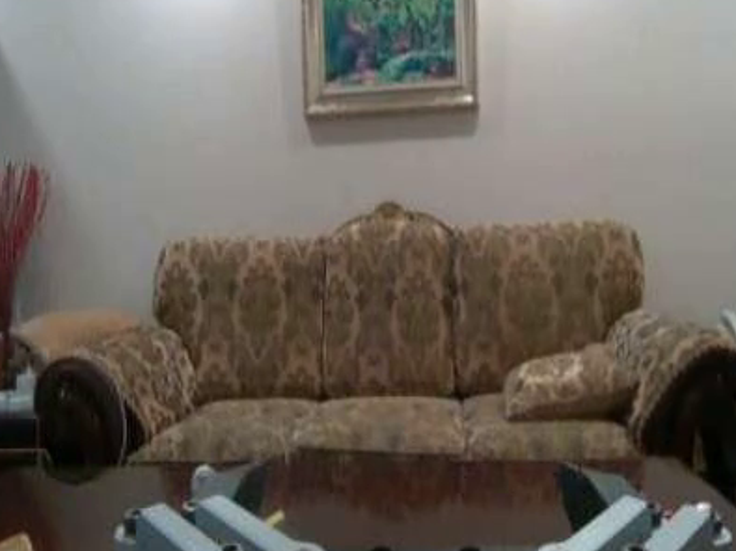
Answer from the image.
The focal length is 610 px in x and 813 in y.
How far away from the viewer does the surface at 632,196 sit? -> 8.9 ft
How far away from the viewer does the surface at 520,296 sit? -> 8.0 ft
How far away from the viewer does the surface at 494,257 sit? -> 8.1 ft
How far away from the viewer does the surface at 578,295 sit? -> 7.9 ft
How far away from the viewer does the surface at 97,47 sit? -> 9.8 ft
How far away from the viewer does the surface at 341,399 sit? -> 7.9 ft
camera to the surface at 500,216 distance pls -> 9.1 ft
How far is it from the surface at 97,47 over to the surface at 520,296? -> 7.3 ft
